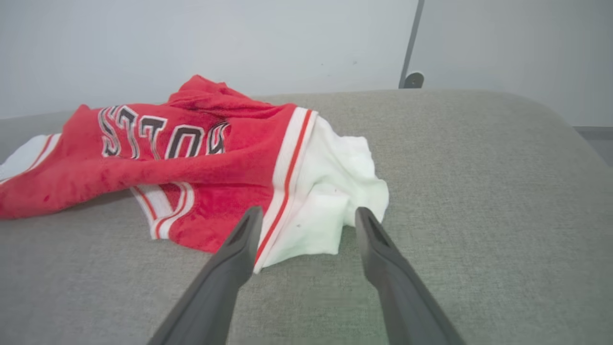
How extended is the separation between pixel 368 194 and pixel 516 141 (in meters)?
0.208

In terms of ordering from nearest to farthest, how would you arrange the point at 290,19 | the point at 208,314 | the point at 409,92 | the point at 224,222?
1. the point at 208,314
2. the point at 224,222
3. the point at 409,92
4. the point at 290,19

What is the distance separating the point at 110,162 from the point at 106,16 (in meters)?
0.371

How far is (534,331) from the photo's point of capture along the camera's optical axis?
14.4 cm

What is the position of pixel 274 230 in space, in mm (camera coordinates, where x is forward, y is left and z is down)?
(179, 23, 44)

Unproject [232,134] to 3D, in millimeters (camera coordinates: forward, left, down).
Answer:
(191, 58, -30)

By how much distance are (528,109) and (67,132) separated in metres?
0.535

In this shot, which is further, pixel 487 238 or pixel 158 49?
pixel 158 49

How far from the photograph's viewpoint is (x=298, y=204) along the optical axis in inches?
7.16

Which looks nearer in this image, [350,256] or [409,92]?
[350,256]

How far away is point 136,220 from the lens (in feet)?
0.677

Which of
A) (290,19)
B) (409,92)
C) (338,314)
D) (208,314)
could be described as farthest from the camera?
(290,19)

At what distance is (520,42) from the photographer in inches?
18.17

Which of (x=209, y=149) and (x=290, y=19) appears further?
(x=290, y=19)

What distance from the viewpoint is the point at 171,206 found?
8.17 inches

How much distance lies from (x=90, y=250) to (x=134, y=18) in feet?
1.327

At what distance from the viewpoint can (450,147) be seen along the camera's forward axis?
0.246 metres

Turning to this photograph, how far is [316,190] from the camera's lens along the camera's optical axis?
17.9 cm

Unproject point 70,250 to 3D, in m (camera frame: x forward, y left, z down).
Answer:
(0.194, 0.198, 0.066)

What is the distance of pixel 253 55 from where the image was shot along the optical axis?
17.69 inches

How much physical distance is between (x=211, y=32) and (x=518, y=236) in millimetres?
506

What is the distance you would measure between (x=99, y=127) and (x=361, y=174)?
259mm

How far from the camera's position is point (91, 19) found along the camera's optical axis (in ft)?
1.288
